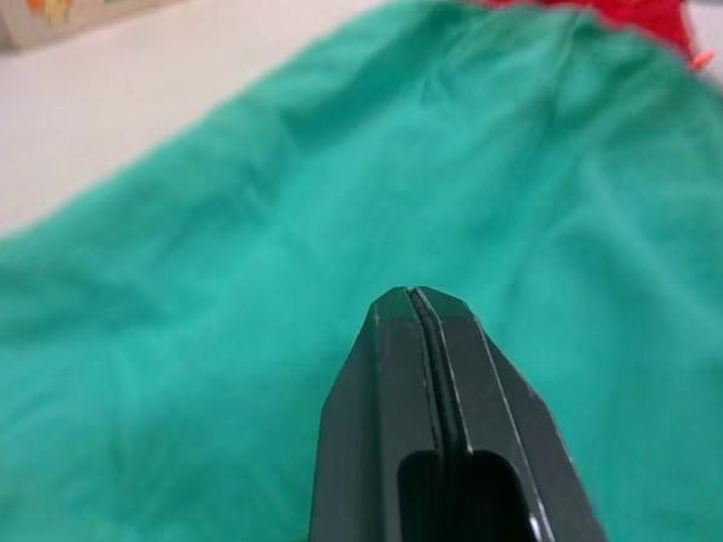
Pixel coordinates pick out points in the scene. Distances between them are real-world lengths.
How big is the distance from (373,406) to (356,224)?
0.258 feet

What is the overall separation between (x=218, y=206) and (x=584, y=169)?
0.121m

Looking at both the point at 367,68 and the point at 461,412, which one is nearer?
the point at 461,412

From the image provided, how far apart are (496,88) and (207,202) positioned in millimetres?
132

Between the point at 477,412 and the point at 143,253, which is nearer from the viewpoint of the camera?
the point at 477,412

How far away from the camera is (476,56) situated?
0.707ft

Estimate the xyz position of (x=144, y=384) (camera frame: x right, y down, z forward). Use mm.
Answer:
(-44, 23, 97)

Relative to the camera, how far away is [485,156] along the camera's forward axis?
0.165 metres

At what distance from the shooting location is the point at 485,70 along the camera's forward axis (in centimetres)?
20.9

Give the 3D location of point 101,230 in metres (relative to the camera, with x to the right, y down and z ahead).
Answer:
(-0.064, -0.010, 0.118)

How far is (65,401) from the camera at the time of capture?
3.70 inches

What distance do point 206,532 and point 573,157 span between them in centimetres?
16.0

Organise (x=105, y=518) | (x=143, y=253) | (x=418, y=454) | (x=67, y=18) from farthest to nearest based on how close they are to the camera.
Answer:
1. (x=67, y=18)
2. (x=143, y=253)
3. (x=105, y=518)
4. (x=418, y=454)

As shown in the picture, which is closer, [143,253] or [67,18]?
[143,253]

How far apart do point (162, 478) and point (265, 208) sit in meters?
0.077

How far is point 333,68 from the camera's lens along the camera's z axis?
18.6 centimetres

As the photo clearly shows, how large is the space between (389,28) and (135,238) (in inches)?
5.88

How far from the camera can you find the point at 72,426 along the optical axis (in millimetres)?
91

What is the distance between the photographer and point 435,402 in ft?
0.207

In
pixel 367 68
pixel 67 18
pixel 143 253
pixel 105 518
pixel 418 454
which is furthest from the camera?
pixel 67 18

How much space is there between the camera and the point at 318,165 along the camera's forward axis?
158 millimetres

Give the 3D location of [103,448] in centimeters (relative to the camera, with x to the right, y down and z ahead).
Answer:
(-4.8, 3.3, 8.8)

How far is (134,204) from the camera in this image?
0.124m
